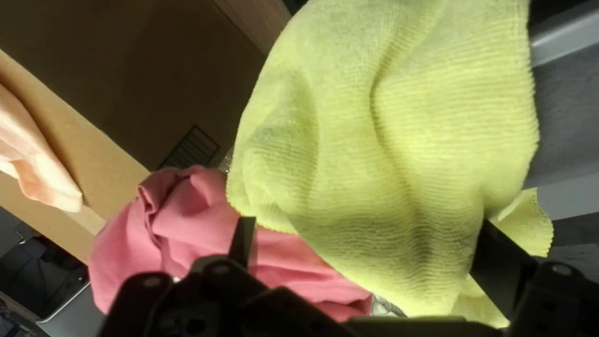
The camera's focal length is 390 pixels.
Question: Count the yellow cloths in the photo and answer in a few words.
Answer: One yellow cloth.

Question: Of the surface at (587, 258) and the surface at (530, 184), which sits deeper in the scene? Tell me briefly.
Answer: The surface at (587, 258) is farther.

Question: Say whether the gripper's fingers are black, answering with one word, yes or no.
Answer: Yes

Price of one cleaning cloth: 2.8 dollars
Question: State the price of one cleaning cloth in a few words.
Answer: 2.8 dollars

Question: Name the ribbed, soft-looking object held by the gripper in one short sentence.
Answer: It is a yellow cloth.

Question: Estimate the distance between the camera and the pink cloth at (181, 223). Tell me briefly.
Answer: Approximately 0.197m.

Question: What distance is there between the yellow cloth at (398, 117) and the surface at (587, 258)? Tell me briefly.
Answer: They're about 1.707m apart.

